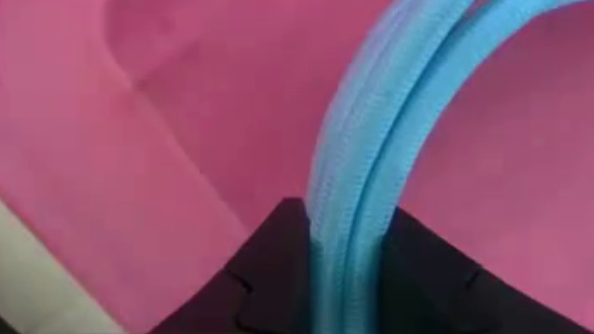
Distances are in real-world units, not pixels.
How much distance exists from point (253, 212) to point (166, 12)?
0.213ft

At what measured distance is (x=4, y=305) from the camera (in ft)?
0.589

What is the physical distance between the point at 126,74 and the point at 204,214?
0.048 meters

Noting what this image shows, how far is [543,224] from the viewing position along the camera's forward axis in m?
0.172

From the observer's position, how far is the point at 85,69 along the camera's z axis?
0.506 ft

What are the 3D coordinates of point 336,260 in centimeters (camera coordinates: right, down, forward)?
(0.6, 1.5, 8.9)

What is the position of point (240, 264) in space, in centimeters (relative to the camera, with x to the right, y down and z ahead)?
(-0.8, 1.3, 7.7)

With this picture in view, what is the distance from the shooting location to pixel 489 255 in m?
0.175

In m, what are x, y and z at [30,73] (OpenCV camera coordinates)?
(-0.075, -0.026, 0.153)

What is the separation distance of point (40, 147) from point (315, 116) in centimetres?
8.1

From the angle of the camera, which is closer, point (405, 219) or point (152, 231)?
point (405, 219)

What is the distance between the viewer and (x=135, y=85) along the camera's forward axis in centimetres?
15.6

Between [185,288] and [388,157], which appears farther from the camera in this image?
[185,288]

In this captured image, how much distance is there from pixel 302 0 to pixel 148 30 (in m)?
0.043

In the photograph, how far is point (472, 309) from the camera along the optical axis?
6.5 cm

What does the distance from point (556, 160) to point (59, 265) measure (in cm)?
15.5

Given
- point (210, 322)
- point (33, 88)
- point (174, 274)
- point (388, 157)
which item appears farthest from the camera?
point (174, 274)

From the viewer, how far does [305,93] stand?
0.160 m

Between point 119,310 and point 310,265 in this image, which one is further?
point 119,310

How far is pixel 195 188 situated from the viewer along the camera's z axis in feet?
0.557

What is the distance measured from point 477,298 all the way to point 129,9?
0.120 meters

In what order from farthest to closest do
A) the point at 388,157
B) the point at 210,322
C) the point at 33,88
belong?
1. the point at 33,88
2. the point at 388,157
3. the point at 210,322

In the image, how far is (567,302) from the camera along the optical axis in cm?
18.2
